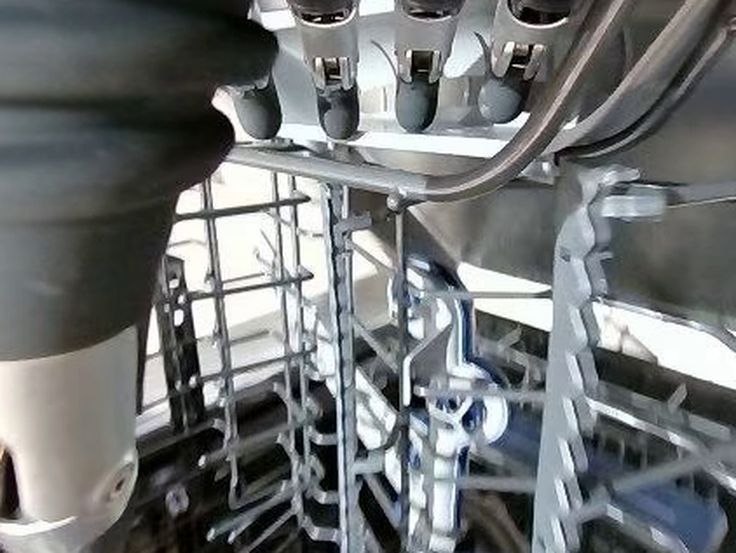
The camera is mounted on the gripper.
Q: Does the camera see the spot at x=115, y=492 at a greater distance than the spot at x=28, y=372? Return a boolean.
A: true
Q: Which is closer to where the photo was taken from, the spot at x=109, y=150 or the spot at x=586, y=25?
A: It looks like the spot at x=109, y=150 is nearer.
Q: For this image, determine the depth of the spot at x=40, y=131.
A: 0.05 metres from the camera.
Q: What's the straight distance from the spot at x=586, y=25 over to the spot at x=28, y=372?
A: That's roughly 0.09 metres.
